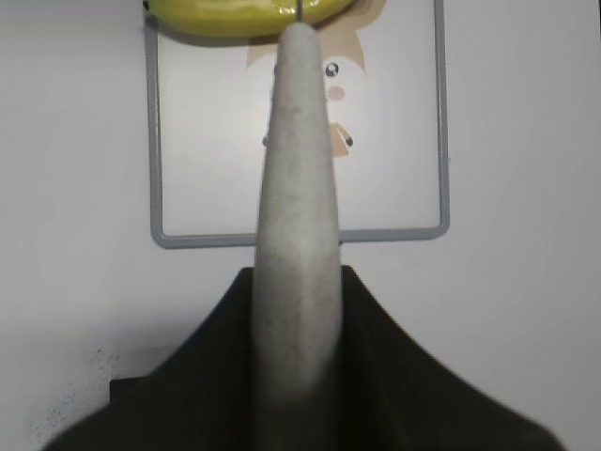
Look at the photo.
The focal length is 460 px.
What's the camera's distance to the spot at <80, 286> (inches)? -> About 12.6 inches.
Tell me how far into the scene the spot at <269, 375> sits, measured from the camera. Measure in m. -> It's roughly 0.087 metres from the lens.
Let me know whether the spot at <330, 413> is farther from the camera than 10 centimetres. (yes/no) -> No
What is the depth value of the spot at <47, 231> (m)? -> About 0.318 metres from the camera.
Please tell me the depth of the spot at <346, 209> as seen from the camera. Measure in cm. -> It's roughly 34.3 centimetres from the lens.
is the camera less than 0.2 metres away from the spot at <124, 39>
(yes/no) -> No
